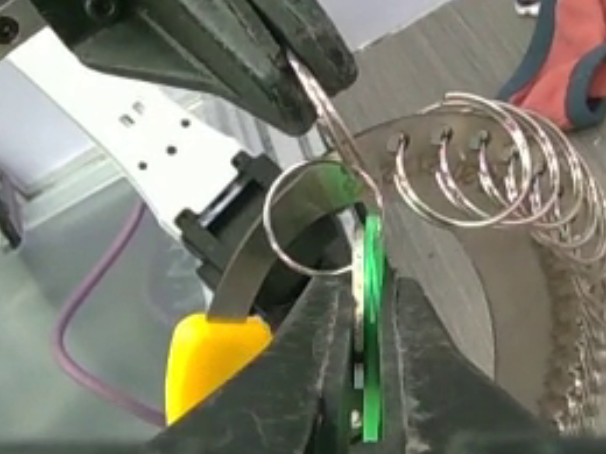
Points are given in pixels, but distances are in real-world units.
Input: Next, the distance between pixel (175, 54) and pixel (187, 166). No need to be exact.
Output: Around 349 millimetres
Input: If you stretched a string from pixel (224, 399) straight to pixel (203, 164), how long would it be? No need to be exact.
Output: Around 436 millimetres
Input: From the camera's point of view, is pixel (152, 378) or pixel (175, 54) farther away?
Output: Pixel (152, 378)
